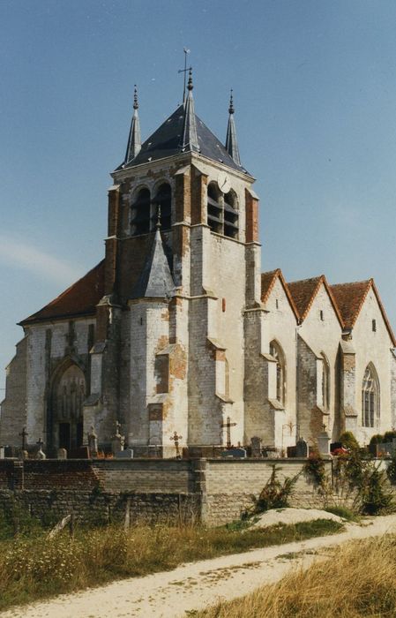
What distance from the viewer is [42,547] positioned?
18.6m

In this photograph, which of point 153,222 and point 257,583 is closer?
point 257,583

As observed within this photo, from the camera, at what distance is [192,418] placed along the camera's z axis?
1511 inches

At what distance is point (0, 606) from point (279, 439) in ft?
83.0

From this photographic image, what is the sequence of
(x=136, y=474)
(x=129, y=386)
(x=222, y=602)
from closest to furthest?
(x=222, y=602) → (x=136, y=474) → (x=129, y=386)

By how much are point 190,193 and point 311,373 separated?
11442 mm

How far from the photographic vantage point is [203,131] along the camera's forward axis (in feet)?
143

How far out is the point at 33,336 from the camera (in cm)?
4388

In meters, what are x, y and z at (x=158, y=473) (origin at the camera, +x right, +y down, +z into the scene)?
(-1.33, 5.51, 29.09)

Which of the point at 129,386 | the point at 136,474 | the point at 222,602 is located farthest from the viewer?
the point at 129,386

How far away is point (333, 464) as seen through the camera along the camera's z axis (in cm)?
3167

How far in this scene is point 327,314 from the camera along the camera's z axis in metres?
48.1

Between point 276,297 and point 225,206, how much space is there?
551 centimetres

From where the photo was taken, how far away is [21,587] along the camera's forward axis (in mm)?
16812

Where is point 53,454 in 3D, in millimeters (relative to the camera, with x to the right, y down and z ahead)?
(-6946, 6967, 41688)

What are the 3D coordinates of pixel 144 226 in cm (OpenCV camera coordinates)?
(-262, -402, 4231)

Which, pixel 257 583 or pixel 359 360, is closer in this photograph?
pixel 257 583

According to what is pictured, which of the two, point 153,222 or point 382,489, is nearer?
point 382,489

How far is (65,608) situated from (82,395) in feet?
86.0

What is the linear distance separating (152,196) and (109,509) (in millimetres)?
17604

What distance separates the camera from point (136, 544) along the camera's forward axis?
19859 mm

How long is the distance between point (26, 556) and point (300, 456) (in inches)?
644

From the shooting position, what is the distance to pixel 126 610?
15.5 meters
